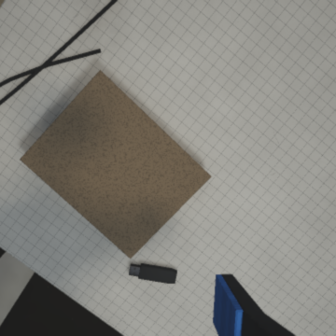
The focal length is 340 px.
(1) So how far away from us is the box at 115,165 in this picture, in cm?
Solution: 33.6
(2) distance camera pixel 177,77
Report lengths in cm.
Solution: 35.8
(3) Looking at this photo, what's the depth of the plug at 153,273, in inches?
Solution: 14.8
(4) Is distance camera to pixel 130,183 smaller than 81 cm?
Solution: Yes
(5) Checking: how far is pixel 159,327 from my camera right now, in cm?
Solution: 39.5
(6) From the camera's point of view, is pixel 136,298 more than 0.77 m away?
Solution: No
